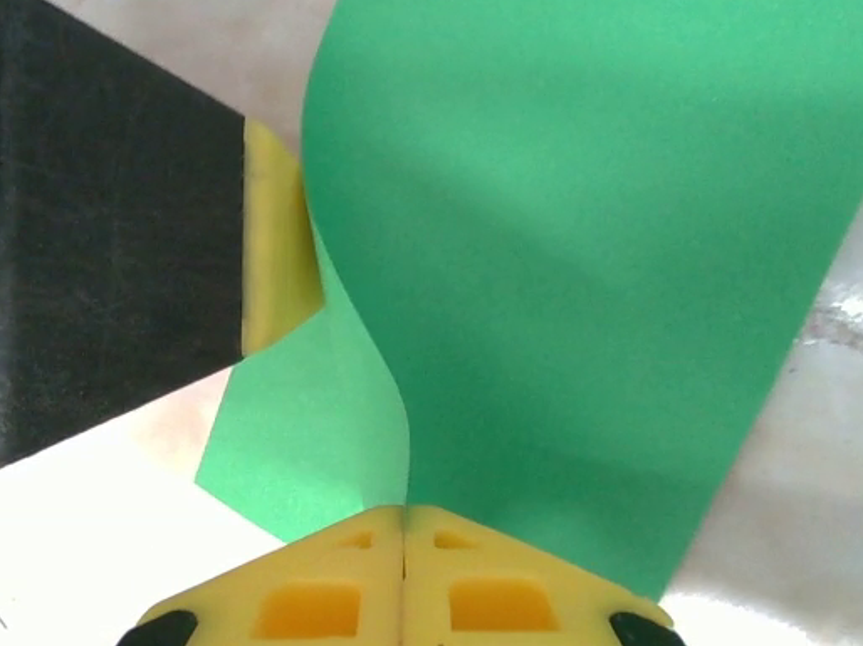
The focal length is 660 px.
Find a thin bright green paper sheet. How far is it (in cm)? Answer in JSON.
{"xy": [606, 108], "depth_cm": 11.5}
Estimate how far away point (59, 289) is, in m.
0.08
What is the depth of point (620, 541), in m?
0.12
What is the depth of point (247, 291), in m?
0.10
